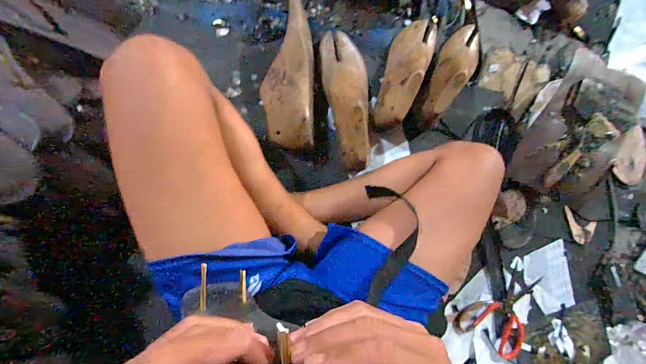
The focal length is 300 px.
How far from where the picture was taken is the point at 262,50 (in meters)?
0.515

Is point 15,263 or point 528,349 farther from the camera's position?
point 528,349

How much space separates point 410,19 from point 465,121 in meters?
0.221

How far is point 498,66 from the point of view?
0.588m

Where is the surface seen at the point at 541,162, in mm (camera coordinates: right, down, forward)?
(411, -37, 563)

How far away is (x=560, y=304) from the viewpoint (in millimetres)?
652

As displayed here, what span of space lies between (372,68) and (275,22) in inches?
7.55

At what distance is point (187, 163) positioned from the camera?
34.4 cm

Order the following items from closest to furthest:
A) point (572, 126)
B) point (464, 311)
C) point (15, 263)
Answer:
point (15, 263) < point (572, 126) < point (464, 311)

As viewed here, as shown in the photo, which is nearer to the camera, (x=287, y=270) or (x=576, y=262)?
(x=287, y=270)

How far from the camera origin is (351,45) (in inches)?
20.96

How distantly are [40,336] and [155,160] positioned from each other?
326 millimetres

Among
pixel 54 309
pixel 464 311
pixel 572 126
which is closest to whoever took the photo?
pixel 54 309

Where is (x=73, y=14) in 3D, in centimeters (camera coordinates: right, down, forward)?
(-35.3, -23.6, 42.3)

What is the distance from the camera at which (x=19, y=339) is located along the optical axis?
39.6 centimetres

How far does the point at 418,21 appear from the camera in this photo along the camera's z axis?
22.12 inches

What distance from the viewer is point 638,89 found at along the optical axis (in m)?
0.540

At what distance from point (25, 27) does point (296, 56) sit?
35.1cm

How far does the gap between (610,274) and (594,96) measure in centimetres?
41.7

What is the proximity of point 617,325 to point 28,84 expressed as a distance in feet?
3.771

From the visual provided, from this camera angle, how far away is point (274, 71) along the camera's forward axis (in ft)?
1.598

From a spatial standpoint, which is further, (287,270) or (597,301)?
(597,301)

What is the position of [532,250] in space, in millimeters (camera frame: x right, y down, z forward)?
(430, 140, 615)
